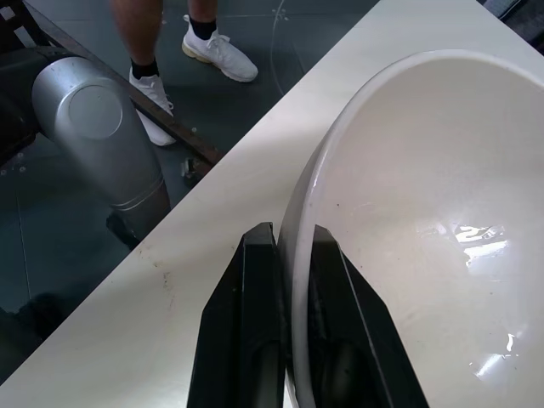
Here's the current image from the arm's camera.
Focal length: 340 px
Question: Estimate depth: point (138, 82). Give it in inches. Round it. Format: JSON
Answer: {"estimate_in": 36}

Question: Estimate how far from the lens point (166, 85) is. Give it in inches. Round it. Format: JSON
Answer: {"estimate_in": 41}

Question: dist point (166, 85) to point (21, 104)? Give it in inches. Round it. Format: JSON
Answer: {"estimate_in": 30}

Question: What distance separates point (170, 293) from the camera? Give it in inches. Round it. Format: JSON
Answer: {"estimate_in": 8}

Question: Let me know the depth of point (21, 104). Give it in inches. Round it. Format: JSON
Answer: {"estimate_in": 12}

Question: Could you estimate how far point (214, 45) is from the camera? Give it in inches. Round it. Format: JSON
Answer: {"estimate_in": 40}

